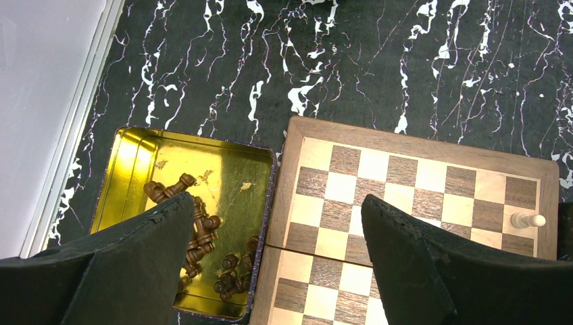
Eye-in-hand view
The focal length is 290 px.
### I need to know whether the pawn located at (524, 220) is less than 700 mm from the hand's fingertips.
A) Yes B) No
A

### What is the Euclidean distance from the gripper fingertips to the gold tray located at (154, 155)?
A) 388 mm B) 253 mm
B

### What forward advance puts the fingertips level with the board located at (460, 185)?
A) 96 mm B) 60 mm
A

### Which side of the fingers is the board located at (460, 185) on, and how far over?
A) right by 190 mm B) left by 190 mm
A

